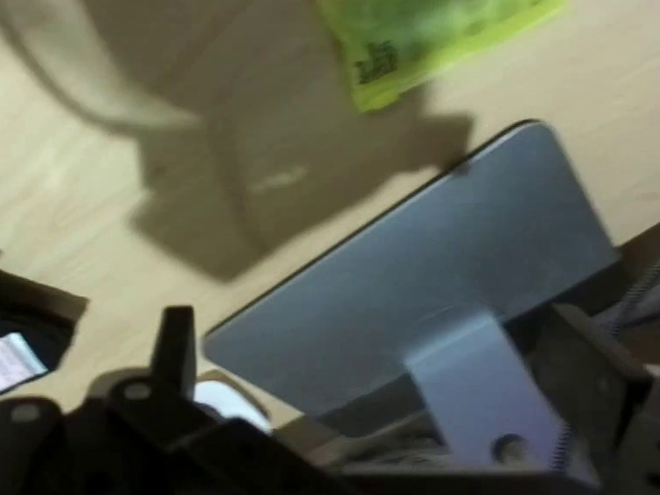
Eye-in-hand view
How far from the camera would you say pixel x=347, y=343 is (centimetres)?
I'd say 43.6 centimetres.
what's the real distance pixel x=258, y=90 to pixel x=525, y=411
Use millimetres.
It comes to 259 millimetres.
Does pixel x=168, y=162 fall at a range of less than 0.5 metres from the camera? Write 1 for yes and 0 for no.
1
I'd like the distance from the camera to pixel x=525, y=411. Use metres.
It's 0.405 metres away.
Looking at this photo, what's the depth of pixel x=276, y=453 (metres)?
That's 0.090 metres.
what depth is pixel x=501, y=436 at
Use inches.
Maybe 15.9 inches.
